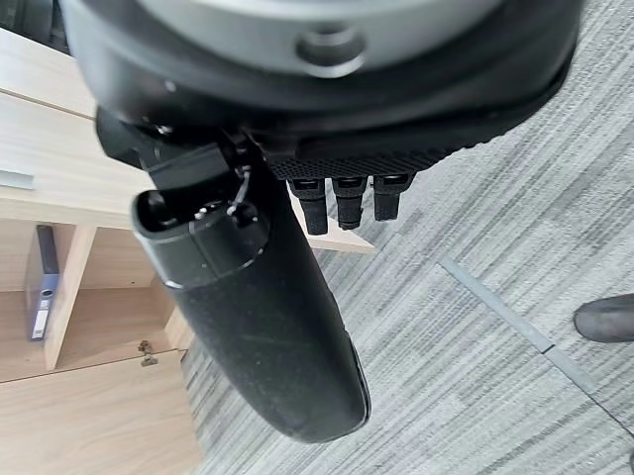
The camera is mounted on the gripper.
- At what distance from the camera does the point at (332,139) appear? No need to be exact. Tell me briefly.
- The point at (332,139) sits about 60mm away.
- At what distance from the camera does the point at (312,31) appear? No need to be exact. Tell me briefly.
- The point at (312,31) sits about 41mm away.
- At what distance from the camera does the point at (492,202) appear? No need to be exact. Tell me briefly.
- The point at (492,202) sits about 573mm away.
